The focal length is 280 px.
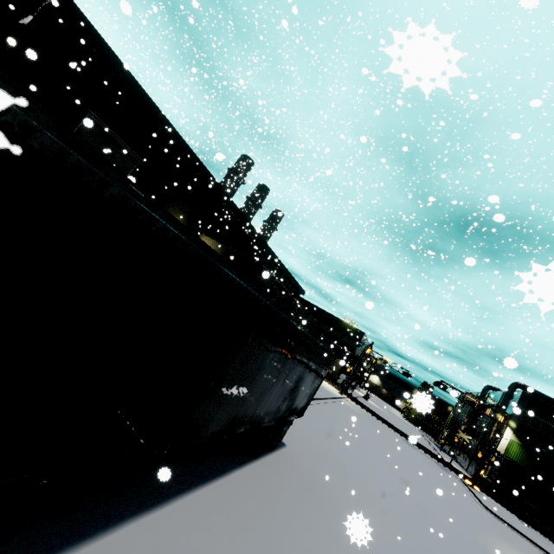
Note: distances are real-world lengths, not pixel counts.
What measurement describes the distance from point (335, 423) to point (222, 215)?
783 inches

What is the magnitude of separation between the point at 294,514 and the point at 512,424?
4934 centimetres

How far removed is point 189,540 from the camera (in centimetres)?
452

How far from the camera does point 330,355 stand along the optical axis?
10227 millimetres

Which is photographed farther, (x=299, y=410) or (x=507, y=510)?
(x=507, y=510)

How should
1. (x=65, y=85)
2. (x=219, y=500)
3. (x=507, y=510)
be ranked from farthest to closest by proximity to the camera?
1. (x=507, y=510)
2. (x=65, y=85)
3. (x=219, y=500)

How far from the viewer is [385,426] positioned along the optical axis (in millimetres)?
37719

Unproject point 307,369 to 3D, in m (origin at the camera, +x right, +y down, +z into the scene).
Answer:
(0.96, 2.87, 8.62)

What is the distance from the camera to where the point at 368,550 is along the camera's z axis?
741 cm

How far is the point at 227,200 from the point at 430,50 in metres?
25.8

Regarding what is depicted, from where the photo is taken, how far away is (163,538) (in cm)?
429

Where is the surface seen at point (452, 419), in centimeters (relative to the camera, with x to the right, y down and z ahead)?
(4536, 3685, 7169)

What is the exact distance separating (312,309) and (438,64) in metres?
57.8

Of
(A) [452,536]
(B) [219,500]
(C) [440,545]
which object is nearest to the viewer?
(B) [219,500]

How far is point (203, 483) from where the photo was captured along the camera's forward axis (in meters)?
5.99

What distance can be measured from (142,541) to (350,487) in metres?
9.20

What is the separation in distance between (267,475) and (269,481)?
0.76 ft

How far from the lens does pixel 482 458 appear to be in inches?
1235

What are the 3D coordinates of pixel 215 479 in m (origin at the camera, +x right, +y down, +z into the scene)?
(-1.40, 4.65, 6.37)

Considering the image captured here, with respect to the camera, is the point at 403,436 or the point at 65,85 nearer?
the point at 65,85

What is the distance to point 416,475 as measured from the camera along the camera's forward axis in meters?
20.4

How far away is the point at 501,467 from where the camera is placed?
35.4m
